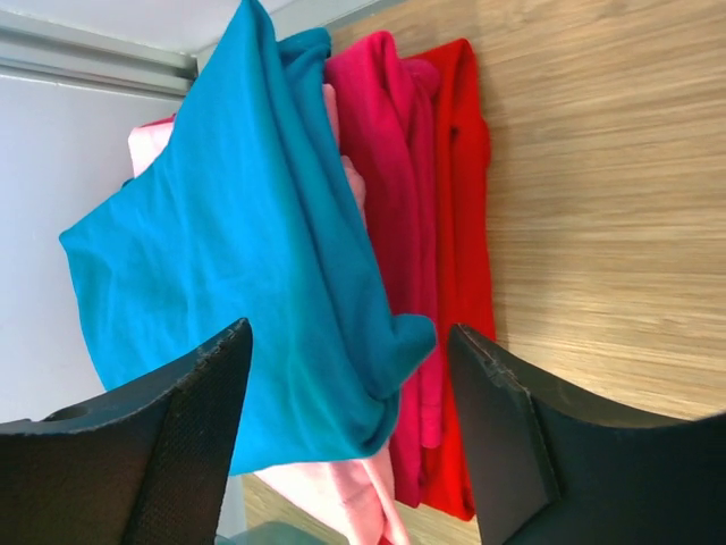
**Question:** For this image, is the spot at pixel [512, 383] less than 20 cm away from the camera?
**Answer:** yes

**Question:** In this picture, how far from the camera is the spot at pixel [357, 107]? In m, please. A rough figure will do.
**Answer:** Its depth is about 0.18 m.

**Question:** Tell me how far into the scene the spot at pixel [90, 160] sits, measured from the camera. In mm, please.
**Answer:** About 335 mm.

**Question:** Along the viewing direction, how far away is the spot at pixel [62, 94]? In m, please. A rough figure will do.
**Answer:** That's 0.32 m.

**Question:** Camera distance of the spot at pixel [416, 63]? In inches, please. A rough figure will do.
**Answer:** Maybe 7 in.

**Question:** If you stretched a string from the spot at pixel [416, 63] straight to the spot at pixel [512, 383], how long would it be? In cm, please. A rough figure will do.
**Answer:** I get 14 cm.

